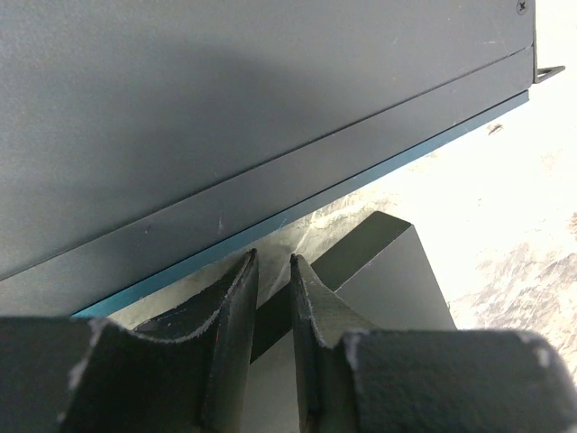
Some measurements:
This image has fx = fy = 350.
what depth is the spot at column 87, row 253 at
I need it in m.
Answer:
0.085m
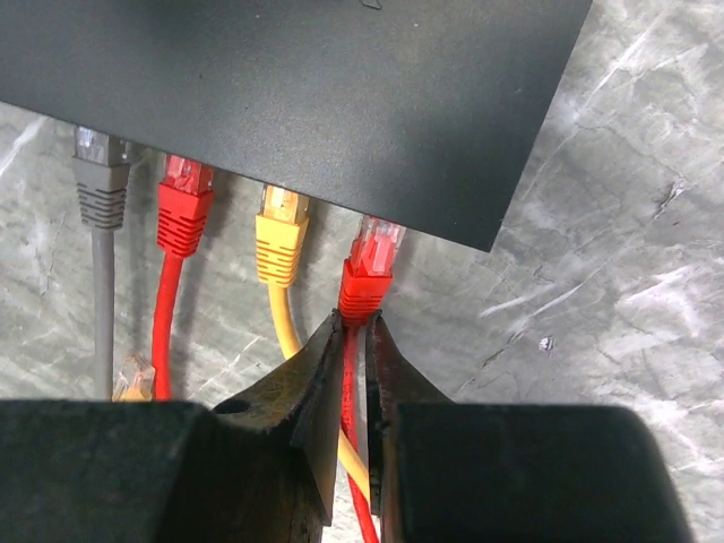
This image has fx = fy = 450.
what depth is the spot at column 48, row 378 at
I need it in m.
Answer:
0.195m
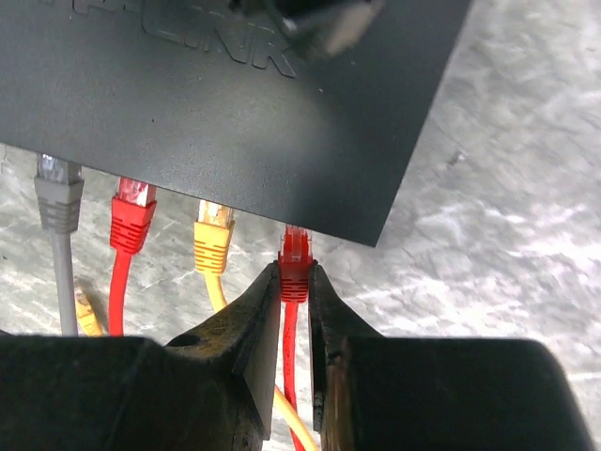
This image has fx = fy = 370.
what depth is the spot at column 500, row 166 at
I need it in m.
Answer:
0.152m
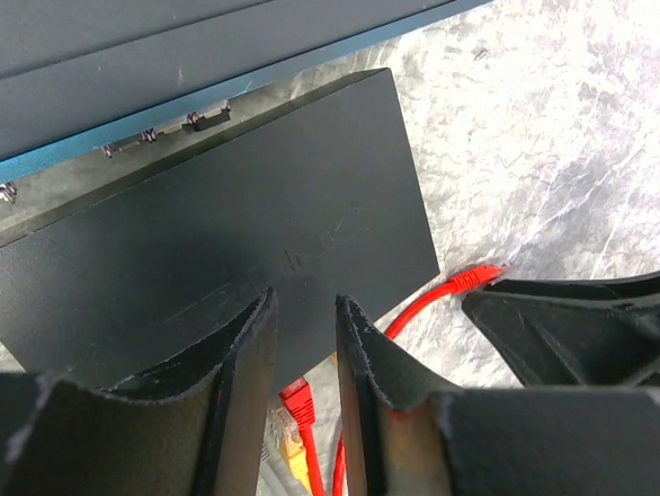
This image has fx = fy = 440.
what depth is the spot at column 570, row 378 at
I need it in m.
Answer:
0.213m
